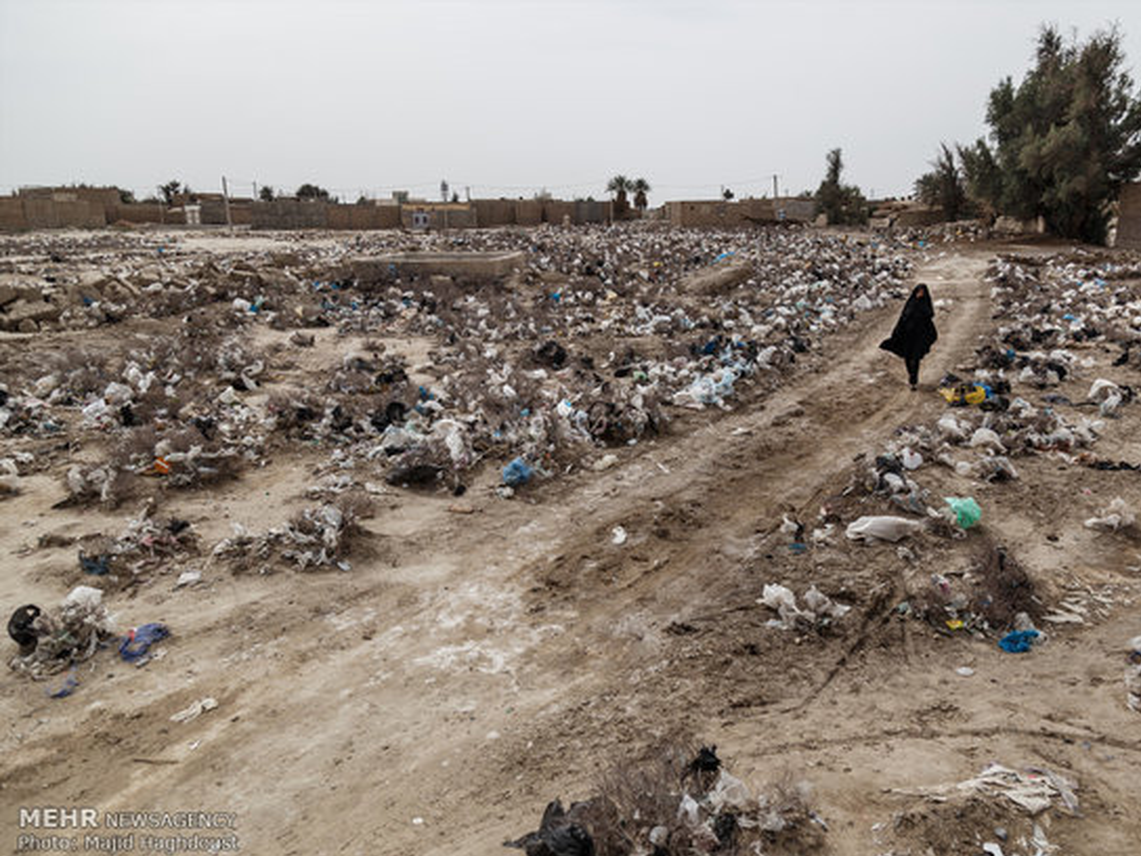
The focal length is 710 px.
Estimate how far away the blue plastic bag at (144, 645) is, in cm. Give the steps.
Opposite edges: (121, 659), (162, 623)
Physical size ~ 25.5 cm
Apparent size = sqrt((162 - 121)**2 + (659 - 623)**2) = 55 px
Depth = focal length * physical size / apparent size = 710 * 25.5 / 55 = 329.2 cm
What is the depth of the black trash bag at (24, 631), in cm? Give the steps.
Opposite edges: (28, 603), (22, 653)
Physical size ~ 22.8 cm
Apparent size = sqrt((28 - 22)**2 + (653 - 603)**2) = 50 px
Depth = focal length * physical size / apparent size = 710 * 22.8 / 50 = 323.8 cm
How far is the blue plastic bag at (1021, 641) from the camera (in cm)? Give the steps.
Opposite edges: (997, 642), (1037, 640)
Physical size ~ 18.5 cm
Apparent size = sqrt((1037 - 997)**2 + (642 - 640)**2) = 40 px
Depth = focal length * physical size / apparent size = 710 * 18.5 / 40 = 328.4 cm
